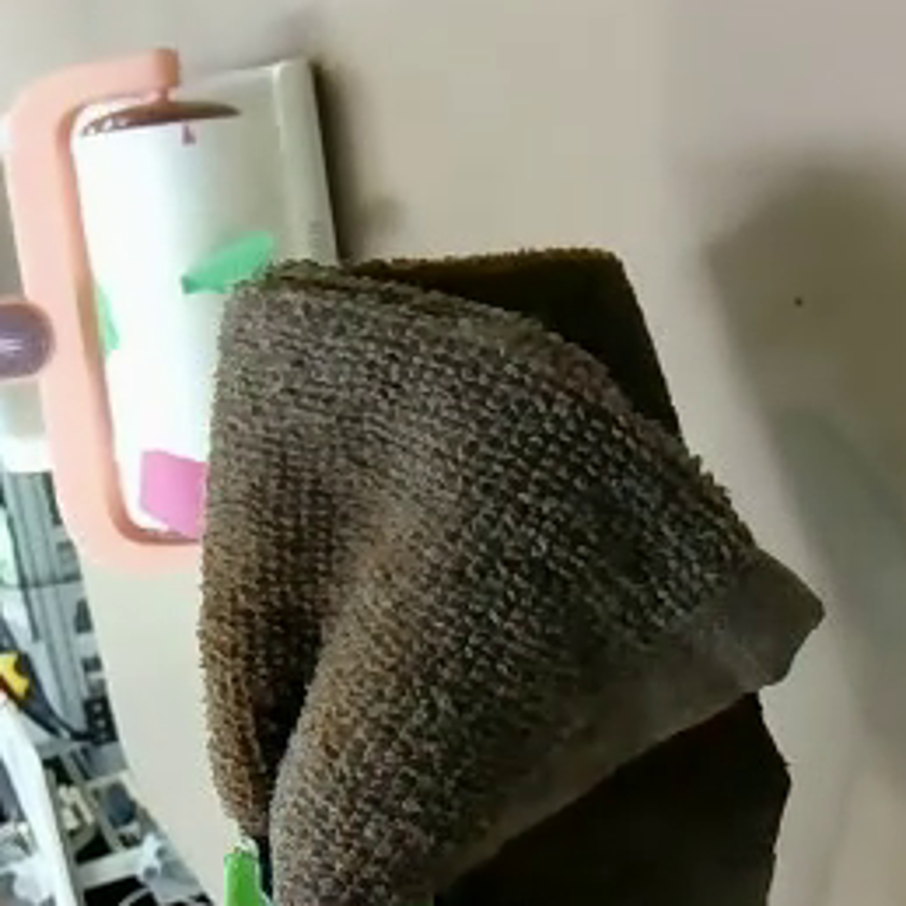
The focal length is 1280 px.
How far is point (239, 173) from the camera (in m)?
0.306
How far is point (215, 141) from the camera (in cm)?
30.0
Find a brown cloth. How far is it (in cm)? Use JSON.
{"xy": [494, 620], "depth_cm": 12.7}
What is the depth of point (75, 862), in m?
2.275
